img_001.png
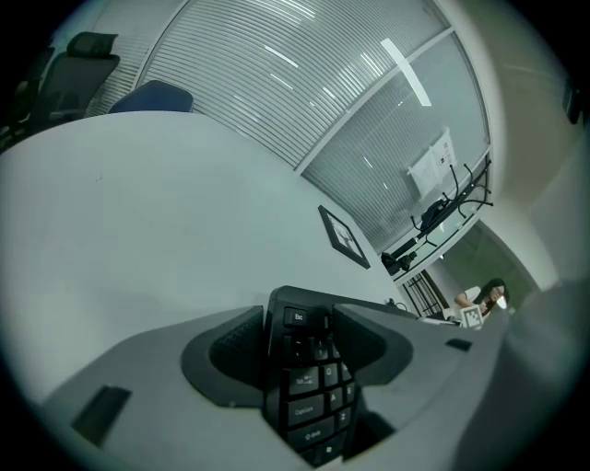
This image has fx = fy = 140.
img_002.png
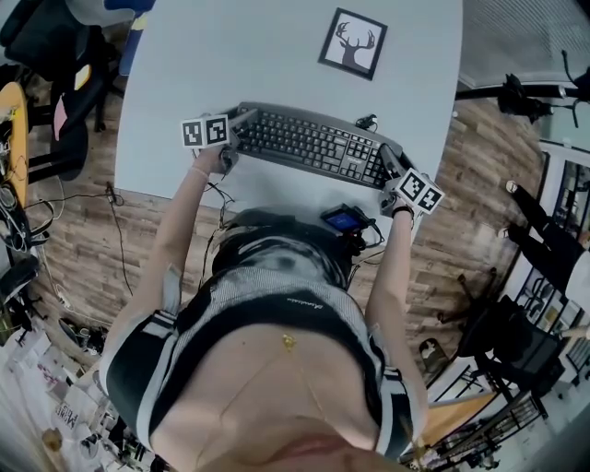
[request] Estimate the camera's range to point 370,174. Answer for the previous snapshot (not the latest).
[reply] 29.1 inches.
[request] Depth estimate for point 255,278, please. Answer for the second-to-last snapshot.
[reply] 5.0 inches.
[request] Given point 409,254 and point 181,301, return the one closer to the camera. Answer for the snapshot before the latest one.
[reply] Point 181,301.
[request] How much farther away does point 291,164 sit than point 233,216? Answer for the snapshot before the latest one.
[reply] 20.1 inches.
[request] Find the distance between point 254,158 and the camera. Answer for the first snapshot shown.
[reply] 15.3 inches.
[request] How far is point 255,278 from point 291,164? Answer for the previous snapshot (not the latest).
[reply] 27.0 inches.
